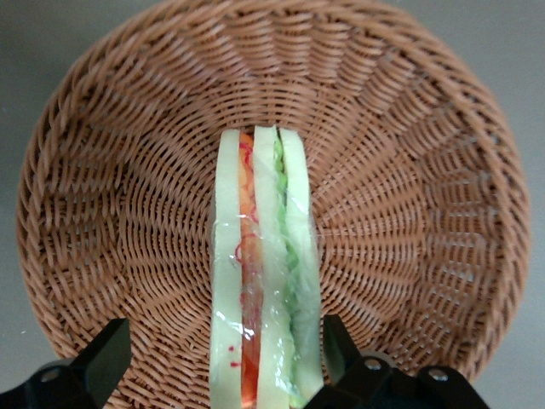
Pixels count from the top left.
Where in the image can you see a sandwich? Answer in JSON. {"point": [265, 255]}
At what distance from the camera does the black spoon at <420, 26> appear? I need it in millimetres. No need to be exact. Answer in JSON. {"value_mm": null}
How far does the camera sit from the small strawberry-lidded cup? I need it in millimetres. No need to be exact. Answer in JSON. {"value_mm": null}
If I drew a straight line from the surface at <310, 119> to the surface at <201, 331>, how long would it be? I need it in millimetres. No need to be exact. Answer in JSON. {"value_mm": 170}
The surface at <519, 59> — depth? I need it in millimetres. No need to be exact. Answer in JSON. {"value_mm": 214}
